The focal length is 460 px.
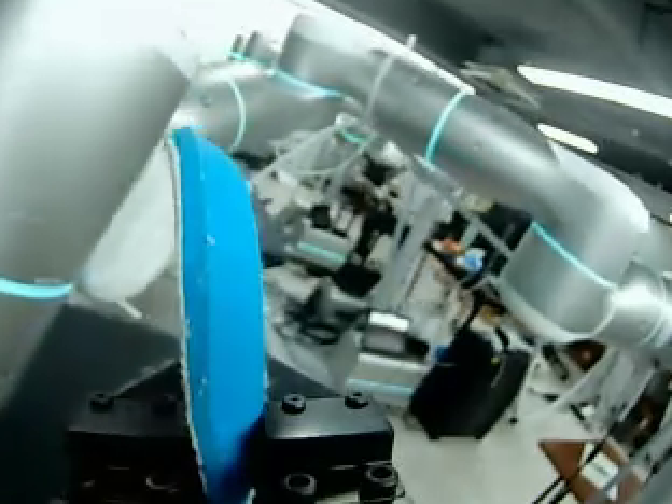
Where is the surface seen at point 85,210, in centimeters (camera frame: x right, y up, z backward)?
(-7.7, 1.2, -12.5)

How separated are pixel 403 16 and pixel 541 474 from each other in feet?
14.93

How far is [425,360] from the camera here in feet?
7.41

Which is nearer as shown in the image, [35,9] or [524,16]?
[35,9]

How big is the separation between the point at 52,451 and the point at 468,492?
2.02 m

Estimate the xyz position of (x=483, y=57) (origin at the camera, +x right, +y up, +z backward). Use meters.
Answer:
(1.897, 2.246, -4.986)

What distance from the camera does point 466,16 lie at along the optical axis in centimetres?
435.3

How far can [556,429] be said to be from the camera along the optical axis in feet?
9.53

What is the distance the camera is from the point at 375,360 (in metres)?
2.07

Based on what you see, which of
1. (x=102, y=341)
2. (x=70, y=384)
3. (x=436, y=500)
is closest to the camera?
(x=70, y=384)

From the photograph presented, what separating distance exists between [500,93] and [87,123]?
580.7 cm

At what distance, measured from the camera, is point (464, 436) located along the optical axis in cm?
233.8

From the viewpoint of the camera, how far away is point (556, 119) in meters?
5.58

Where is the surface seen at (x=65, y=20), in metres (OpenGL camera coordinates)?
(-0.071, 0.063, -0.096)

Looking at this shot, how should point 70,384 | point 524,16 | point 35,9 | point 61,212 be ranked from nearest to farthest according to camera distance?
point 35,9 < point 61,212 < point 70,384 < point 524,16

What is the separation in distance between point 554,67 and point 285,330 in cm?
426.3

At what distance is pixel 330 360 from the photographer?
217.2 cm

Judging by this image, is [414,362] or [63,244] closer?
[63,244]

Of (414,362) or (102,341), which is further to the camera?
(414,362)

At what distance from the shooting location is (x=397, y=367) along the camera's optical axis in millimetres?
2156

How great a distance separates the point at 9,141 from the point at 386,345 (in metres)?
2.12

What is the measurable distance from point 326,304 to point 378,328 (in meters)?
0.44

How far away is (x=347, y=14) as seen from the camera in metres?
4.42
